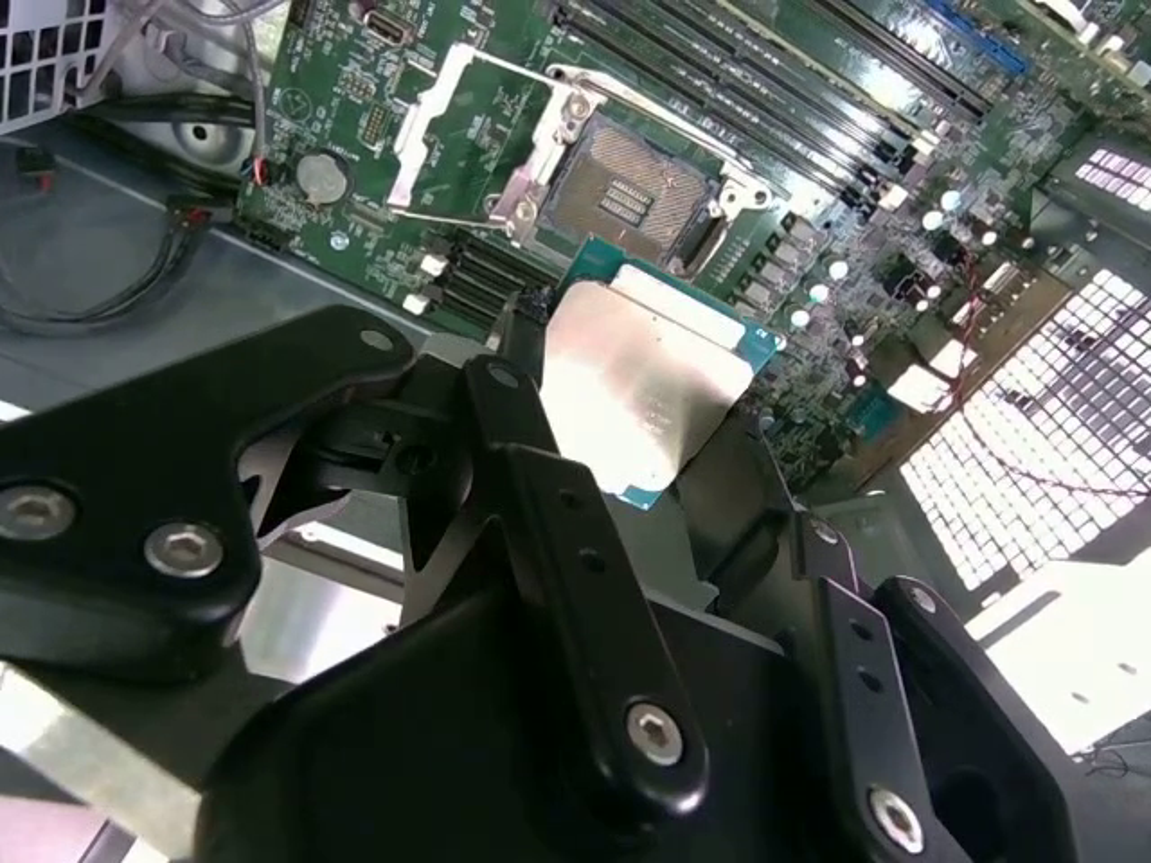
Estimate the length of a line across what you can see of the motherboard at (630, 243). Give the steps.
Physical span ≈ 32.1 cm
Edges: (270, 243), (1033, 243)
Span in the image = 1033 − 270 = 763 px
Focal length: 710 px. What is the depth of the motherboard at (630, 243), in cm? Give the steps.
Distance = focal length × physical span / span in the image = 710 × 32.1 / 763 = 29.9 cm
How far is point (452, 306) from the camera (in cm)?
31.9
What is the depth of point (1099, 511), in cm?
23.0
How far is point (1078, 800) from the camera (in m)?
0.082
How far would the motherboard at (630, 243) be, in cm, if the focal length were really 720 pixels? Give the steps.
Distance = focal length × physical span / span in the image = 720 × 32.1 / 763 = 30.3 cm
